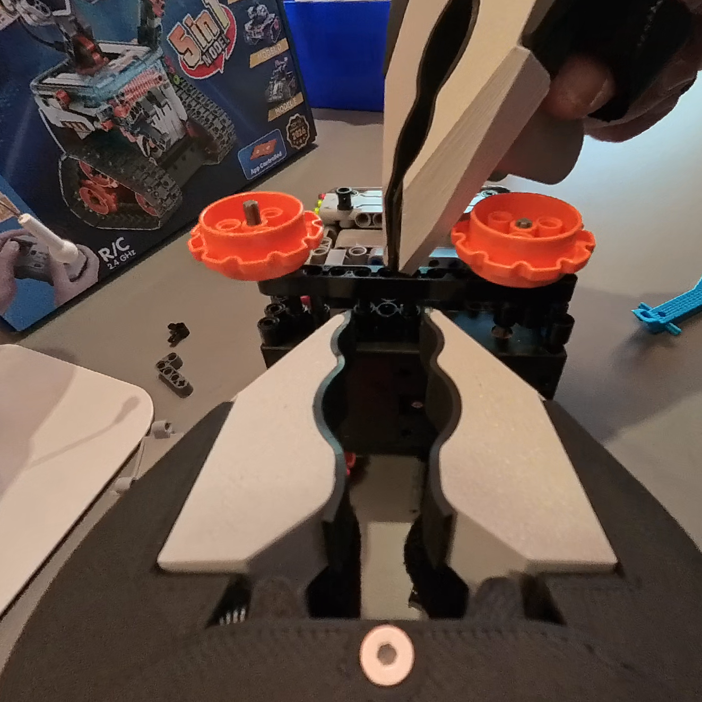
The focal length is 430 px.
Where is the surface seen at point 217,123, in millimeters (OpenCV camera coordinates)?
(-106, -188, 371)

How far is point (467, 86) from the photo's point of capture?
112 mm

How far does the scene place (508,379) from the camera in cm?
9.6

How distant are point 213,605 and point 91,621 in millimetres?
15

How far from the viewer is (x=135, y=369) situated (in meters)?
0.29

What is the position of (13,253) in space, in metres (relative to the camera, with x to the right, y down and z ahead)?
(-0.219, -0.064, 0.308)

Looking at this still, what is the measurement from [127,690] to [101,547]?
2.5cm

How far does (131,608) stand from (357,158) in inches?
17.09

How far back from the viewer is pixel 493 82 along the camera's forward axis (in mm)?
106

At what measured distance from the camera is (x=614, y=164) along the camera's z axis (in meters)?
0.35

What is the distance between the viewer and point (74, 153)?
310 mm

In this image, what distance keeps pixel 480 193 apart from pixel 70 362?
0.940 ft

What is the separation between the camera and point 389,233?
0.451 ft

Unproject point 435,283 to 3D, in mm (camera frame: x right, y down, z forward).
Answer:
(29, -22, 136)

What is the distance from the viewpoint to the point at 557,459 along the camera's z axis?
7.5 centimetres

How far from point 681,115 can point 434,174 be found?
435 millimetres

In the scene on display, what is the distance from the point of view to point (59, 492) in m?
0.24
